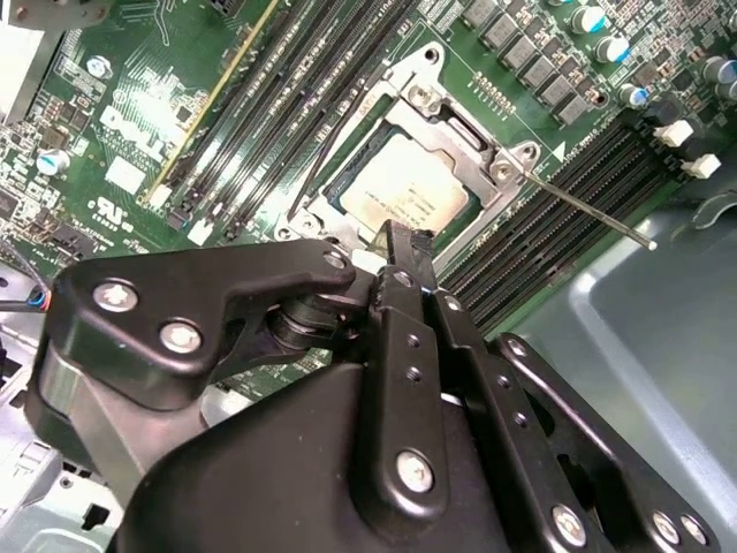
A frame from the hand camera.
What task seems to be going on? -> Working on a computer motherboard's CPU socket
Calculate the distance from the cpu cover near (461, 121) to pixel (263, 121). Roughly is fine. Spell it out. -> Eight centimetres.
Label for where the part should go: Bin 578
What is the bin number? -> 578
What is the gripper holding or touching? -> Its fingertips are near the lower edge of the processor socket, but it's unclear whether they are touching or holding anything.
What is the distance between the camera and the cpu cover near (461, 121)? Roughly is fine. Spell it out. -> Eighteen centimetres.
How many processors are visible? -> One
